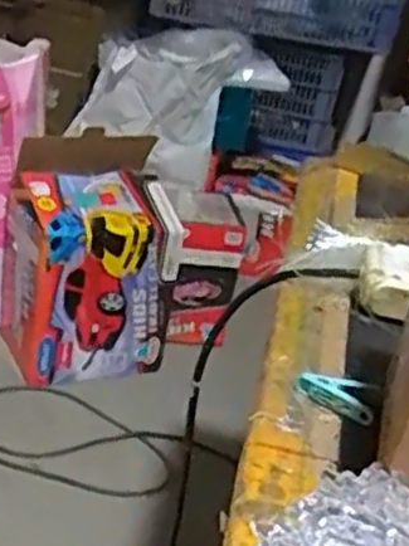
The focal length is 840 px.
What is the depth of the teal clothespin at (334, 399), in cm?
54.7
